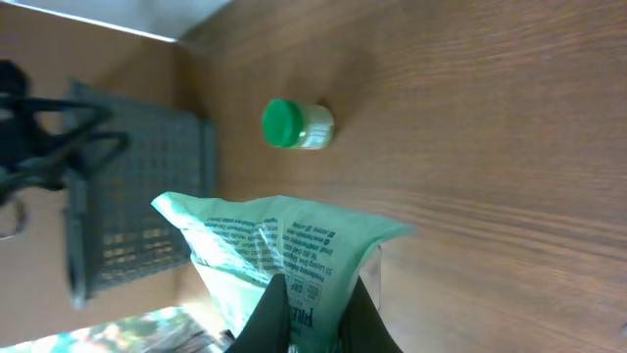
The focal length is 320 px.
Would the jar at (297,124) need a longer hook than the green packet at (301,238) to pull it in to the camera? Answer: yes
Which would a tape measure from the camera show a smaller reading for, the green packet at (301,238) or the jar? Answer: the green packet
